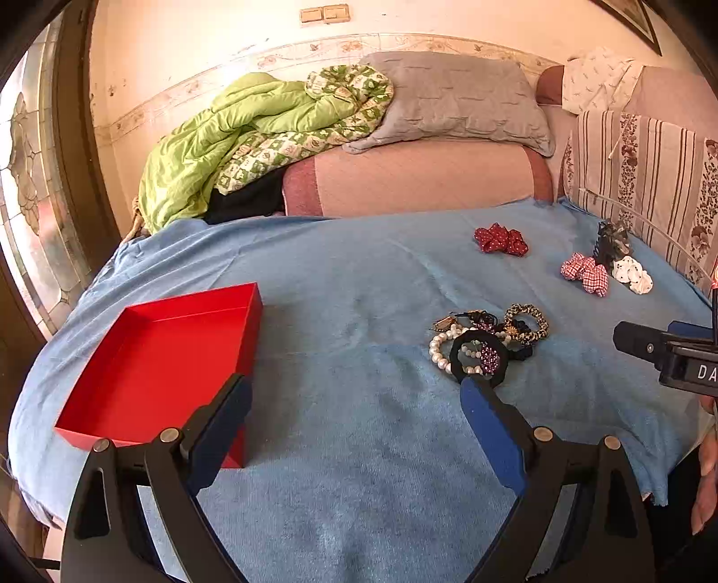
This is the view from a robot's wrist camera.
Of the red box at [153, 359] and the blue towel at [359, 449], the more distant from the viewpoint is the red box.
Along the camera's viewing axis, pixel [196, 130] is 62.3 centimeters out.
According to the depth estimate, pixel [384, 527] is 13.2 centimeters from the camera.
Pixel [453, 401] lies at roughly 20.9 centimeters from the camera.
